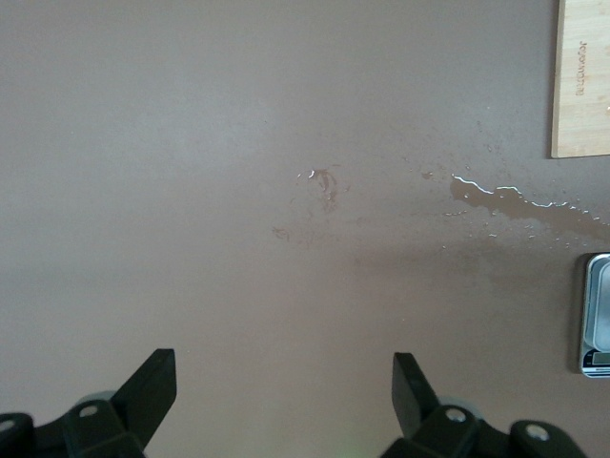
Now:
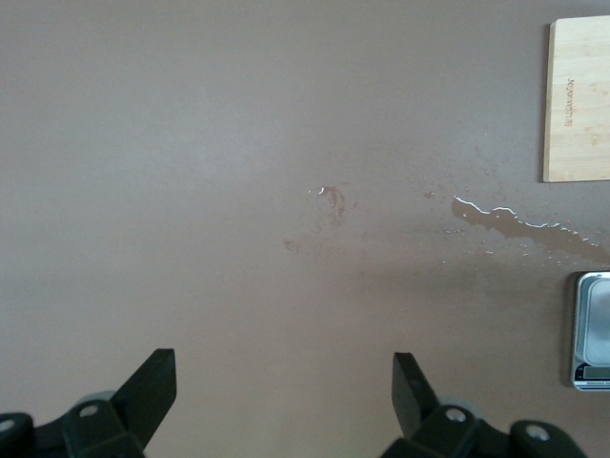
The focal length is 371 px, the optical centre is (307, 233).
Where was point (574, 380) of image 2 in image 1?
[582, 366]
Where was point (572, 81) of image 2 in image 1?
[584, 44]
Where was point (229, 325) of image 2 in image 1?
[219, 319]
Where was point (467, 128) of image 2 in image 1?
[468, 101]
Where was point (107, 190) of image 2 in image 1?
[82, 180]
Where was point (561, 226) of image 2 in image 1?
[570, 205]
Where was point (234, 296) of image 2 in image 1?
[223, 288]
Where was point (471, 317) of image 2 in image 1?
[473, 304]
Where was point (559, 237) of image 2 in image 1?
[568, 216]
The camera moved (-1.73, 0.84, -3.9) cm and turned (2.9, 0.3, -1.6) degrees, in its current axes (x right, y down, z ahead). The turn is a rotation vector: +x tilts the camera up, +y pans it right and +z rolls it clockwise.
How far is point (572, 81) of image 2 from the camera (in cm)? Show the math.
Same point in image 1: (584, 44)
Lens distortion: small
Corrected for the turn = (584, 44) rotated by (-2.9, -0.3, 1.6) degrees = (579, 75)
Disparity in x = 579 - 572 = 7 px, too small to triangulate
Depth ≈ 55.6 cm
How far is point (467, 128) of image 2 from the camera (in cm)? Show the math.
Same point in image 1: (468, 101)
Lens distortion: small
Corrected for the turn = (468, 101) rotated by (-2.9, -0.3, 1.6) degrees = (466, 126)
Disparity in y = 126 - 128 = -2 px, too small to triangulate
Depth ≈ 58.2 cm
